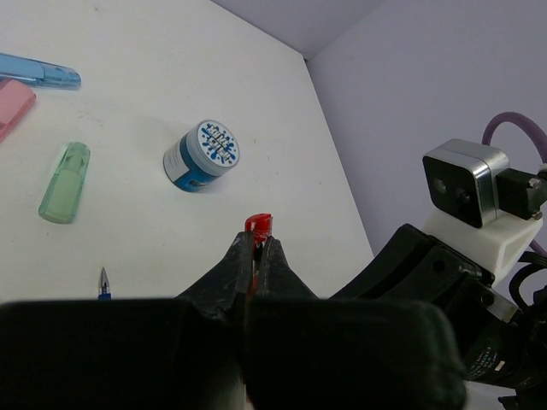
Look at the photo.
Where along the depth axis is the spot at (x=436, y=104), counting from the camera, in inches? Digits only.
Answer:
27.3
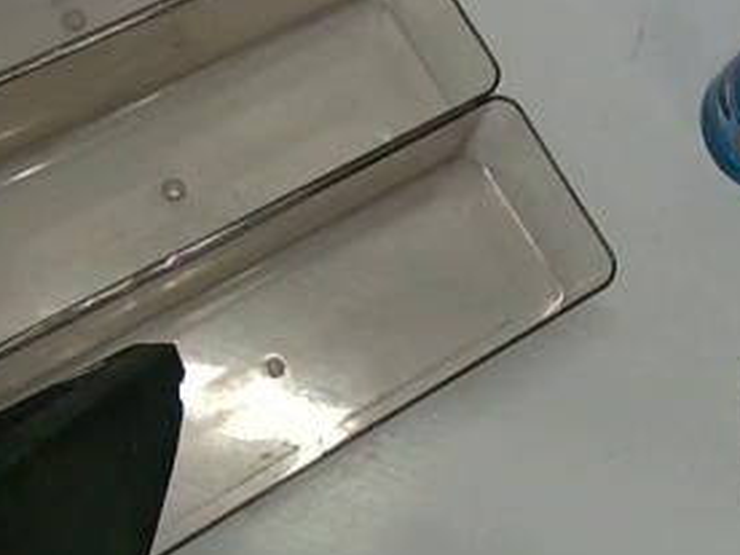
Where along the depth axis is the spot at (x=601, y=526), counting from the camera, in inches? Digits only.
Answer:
15.4
